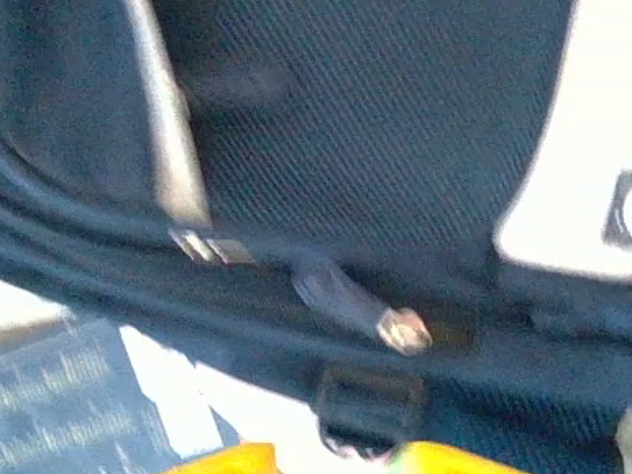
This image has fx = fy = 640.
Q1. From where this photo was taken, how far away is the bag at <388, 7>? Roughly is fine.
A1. 7 in

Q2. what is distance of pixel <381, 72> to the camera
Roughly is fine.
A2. 7 in

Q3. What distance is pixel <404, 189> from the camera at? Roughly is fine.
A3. 7 in

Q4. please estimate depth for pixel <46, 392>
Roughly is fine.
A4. 13 in

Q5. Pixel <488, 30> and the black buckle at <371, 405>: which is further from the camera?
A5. the black buckle at <371, 405>

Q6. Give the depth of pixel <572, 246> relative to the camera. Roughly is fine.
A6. 8 in

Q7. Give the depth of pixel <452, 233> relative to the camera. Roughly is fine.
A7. 7 in

